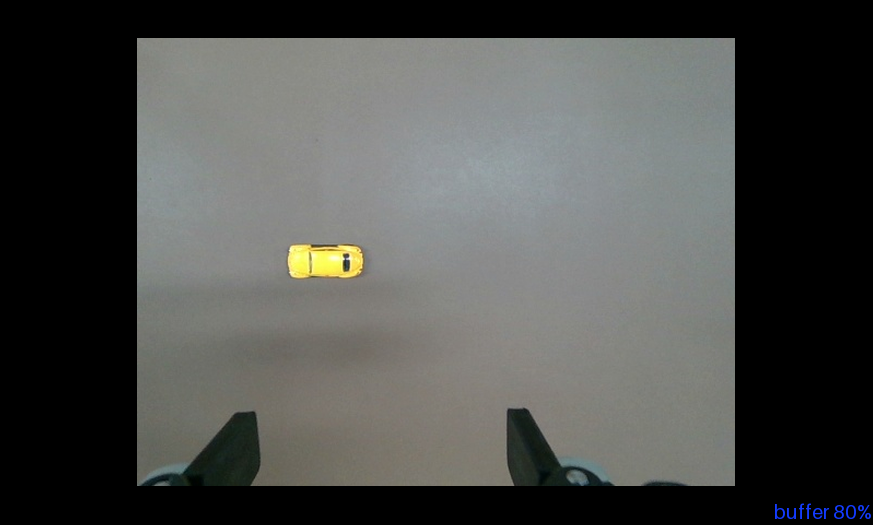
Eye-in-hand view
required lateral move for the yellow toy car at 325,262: Left
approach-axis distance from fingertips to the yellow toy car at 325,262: 42 cm
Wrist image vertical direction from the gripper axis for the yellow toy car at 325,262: Up
